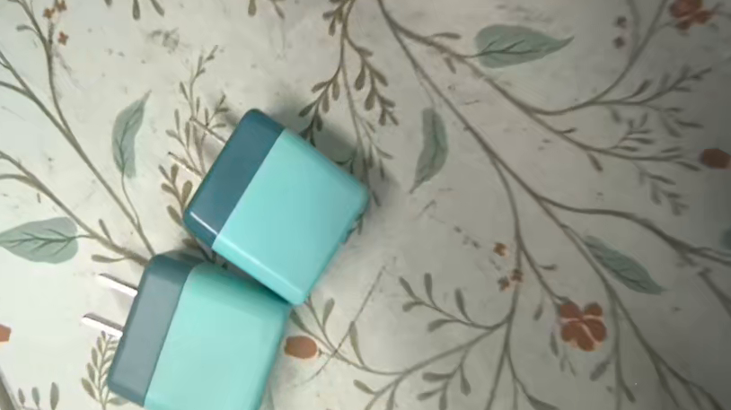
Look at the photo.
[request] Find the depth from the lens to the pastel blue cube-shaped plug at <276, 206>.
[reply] ~7.1 in
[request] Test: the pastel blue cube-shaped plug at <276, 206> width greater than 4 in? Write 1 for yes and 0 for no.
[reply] 0
